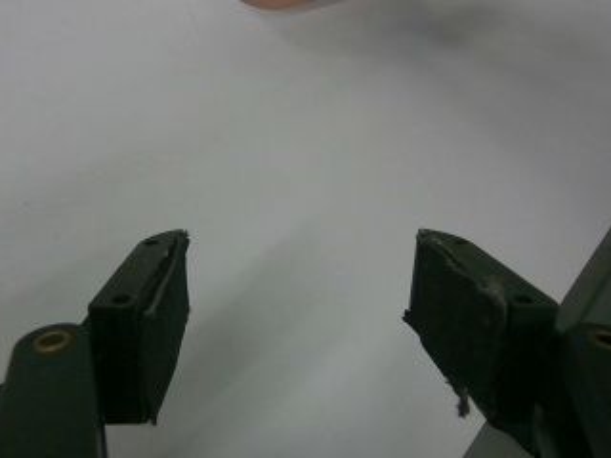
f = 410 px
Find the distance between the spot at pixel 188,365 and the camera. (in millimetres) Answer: Looks like 126 millimetres.
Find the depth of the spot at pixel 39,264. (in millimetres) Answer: Roughly 125 millimetres.
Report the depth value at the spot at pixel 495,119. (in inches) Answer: The spot at pixel 495,119 sits about 9.4 inches away.
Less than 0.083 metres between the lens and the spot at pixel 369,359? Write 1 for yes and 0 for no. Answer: 0
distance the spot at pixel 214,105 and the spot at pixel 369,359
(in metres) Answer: approx 0.121 metres
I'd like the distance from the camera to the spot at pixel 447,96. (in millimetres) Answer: It's about 234 millimetres away.
